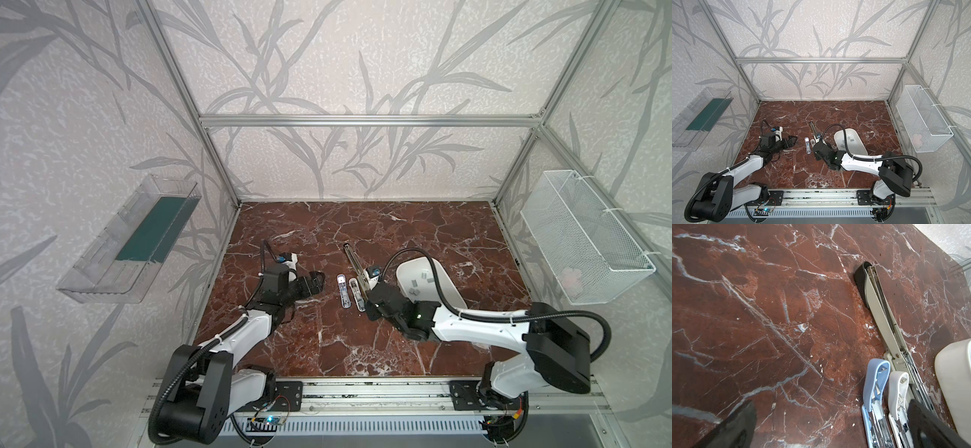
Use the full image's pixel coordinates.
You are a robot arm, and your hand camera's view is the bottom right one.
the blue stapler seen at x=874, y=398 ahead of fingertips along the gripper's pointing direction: 2.5 inches
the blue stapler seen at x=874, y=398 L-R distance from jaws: Right 2.0 inches
